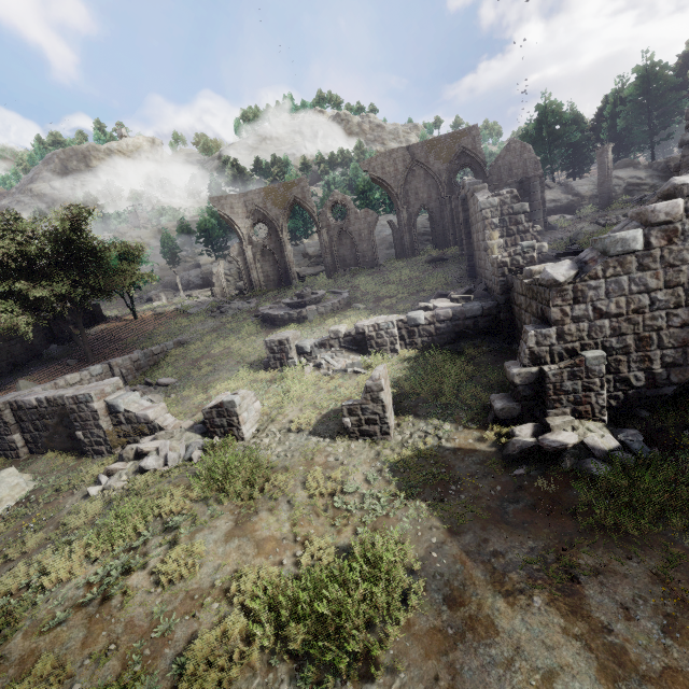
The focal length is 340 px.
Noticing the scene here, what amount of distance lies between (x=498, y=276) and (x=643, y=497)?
8.30m

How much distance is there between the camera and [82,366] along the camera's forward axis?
909 inches

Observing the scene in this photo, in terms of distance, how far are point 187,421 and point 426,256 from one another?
24297 millimetres

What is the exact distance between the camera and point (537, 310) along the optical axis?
372 inches

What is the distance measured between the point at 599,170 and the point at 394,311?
23.1 metres

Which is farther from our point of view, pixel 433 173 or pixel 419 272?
pixel 433 173

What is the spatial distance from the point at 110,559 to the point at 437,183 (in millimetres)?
33618

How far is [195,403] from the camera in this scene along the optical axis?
14.6 m

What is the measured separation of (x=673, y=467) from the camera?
21.9ft

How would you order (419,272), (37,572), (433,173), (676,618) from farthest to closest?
(433,173) → (419,272) → (37,572) → (676,618)

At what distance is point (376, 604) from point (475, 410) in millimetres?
5872

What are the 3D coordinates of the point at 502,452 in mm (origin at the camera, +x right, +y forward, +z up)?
(3945, 8617, -2706)

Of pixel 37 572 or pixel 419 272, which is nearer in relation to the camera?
pixel 37 572

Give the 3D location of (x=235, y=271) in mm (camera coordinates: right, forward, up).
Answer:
(-16305, 51406, 10844)

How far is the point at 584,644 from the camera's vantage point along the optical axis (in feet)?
15.9

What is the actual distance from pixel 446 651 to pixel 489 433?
5.26 m

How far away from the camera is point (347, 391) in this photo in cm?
1243

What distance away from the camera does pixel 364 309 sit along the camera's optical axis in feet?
70.0

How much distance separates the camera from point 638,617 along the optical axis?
16.1 feet

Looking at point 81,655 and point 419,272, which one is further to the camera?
point 419,272

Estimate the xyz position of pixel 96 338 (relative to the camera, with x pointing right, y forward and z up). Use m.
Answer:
(-20.87, 28.97, 0.50)

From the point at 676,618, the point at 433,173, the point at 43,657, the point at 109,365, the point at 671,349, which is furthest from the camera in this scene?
the point at 433,173

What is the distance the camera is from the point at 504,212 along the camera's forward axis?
16.2 metres
